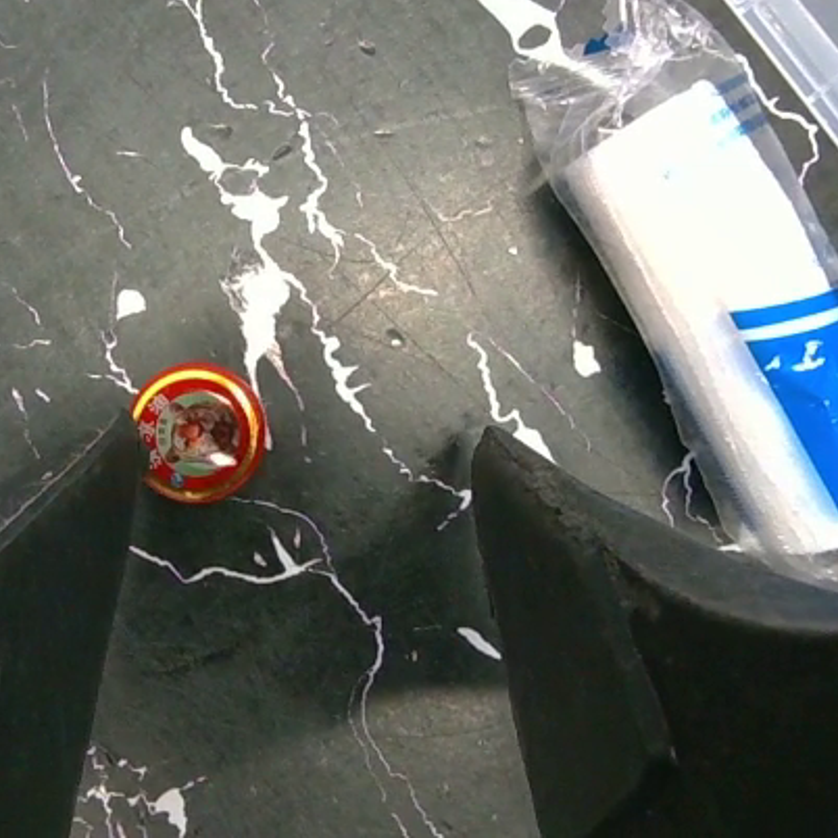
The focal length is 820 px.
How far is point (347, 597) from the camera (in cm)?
15.9
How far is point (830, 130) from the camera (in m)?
0.156
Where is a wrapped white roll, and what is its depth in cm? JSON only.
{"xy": [741, 317], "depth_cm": 13.4}
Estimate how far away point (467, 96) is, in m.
0.164
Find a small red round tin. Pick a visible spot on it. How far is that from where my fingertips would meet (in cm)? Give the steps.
Where the fingertips would meet: at (300, 447), depth ≈ 14.9 cm
Small red round tin: at (201, 432), depth ≈ 15.5 cm
Ahead = object depth - fingertip depth = 15.5 - 14.9 = 0.6 cm
Right of the fingertips ≈ -1.9 cm
Down from the fingertips ≈ -0.2 cm
Distance = √(ahead² + right² + down²) = √(0.6² + (-1.9)² + (-0.2)²) = 2.0 cm
